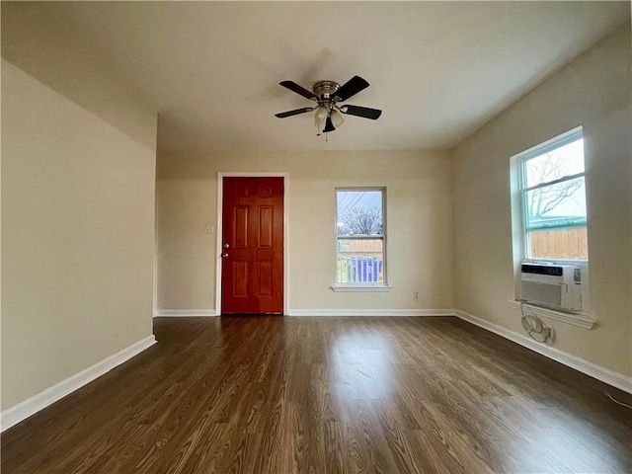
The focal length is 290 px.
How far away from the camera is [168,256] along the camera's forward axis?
425 cm

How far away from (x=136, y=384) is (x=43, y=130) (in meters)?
1.73

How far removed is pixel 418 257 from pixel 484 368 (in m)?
2.15

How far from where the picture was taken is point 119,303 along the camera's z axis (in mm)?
2441

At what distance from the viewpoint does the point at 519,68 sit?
7.64 feet

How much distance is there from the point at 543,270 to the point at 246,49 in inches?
121

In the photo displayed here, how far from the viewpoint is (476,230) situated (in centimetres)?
367

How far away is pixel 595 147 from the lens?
2105 mm

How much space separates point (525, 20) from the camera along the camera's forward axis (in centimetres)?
183

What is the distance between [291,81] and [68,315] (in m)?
2.33

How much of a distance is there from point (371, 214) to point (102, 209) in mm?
3301

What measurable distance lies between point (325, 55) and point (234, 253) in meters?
2.97

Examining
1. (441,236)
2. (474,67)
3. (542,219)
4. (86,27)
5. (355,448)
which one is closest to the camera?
(355,448)

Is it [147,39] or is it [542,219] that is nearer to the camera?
[147,39]

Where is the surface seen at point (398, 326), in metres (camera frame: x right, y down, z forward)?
(1.02, 1.11, 3.60)

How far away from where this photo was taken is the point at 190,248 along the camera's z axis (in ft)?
13.9

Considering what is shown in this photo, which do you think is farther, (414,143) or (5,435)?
(414,143)

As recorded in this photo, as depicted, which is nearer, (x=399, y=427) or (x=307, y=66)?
(x=399, y=427)

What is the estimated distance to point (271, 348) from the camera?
2783 mm

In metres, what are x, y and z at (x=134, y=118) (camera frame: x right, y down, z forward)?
(-1.67, -1.09, 2.66)

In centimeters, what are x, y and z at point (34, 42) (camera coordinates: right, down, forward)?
(-166, -114, 170)

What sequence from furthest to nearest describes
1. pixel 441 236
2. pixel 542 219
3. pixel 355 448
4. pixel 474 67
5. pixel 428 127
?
pixel 441 236, pixel 428 127, pixel 542 219, pixel 474 67, pixel 355 448

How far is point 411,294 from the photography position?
425cm
